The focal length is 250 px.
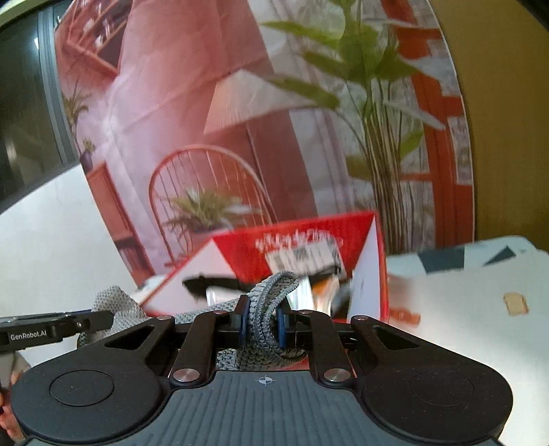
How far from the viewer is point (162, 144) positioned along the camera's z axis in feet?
2.13

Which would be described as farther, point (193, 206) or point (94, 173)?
point (94, 173)

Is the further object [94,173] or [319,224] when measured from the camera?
[94,173]

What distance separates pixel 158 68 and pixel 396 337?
0.75 m

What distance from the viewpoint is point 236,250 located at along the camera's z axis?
472mm

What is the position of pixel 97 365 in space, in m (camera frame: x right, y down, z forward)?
(-0.044, 0.034, 0.052)

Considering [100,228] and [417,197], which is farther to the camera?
[100,228]

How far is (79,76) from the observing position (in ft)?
2.05

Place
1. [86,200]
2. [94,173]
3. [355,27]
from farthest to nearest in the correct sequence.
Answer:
[86,200], [94,173], [355,27]

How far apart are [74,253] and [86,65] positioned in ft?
2.74

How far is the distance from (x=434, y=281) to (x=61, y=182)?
1.40 meters

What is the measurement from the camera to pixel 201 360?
0.205 ft

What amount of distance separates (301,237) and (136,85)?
2.103 feet

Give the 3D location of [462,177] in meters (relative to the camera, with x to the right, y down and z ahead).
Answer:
(0.429, -0.132, 0.414)

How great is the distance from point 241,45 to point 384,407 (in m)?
0.63

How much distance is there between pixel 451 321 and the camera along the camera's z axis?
0.855 feet

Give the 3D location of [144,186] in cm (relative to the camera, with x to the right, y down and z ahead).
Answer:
(-37.7, -16.9, 74.8)

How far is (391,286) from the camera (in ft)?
1.24

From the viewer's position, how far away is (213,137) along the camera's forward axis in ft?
1.94

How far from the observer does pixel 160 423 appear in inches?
1.52

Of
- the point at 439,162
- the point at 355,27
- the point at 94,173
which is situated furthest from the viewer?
the point at 94,173

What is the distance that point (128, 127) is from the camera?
66.1cm

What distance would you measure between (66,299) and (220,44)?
48.67 inches
